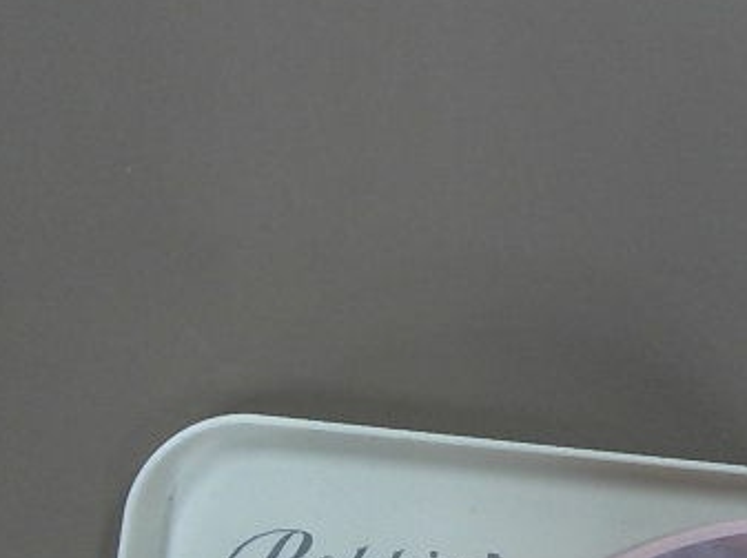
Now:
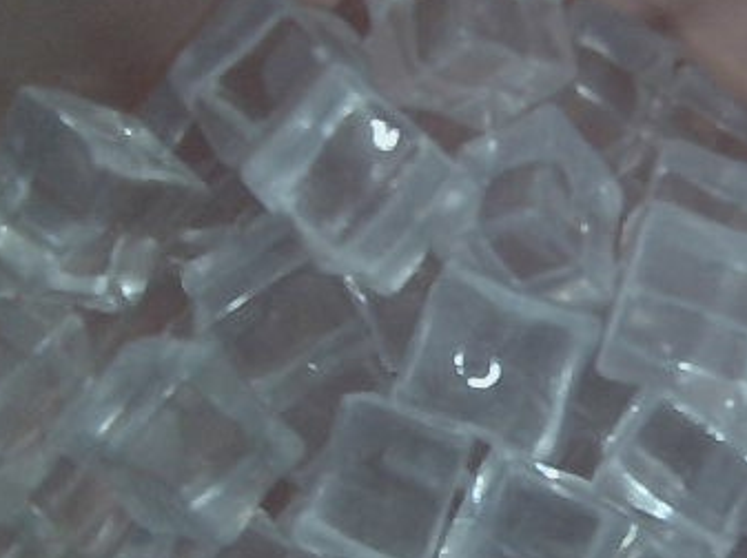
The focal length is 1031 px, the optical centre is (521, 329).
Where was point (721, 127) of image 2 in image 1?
out of view
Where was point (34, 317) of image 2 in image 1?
out of view
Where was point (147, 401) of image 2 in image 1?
out of view
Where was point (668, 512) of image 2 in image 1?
out of view
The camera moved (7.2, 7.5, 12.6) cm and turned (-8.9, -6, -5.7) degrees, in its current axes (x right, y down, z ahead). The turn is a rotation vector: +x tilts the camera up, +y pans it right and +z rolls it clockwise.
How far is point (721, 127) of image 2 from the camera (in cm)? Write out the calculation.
In image 1: out of view, so can't triangulate
Estimated depth: about 16.8 cm
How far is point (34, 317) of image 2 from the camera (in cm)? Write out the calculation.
In image 1: out of view, so can't triangulate
Estimated depth: about 14.3 cm
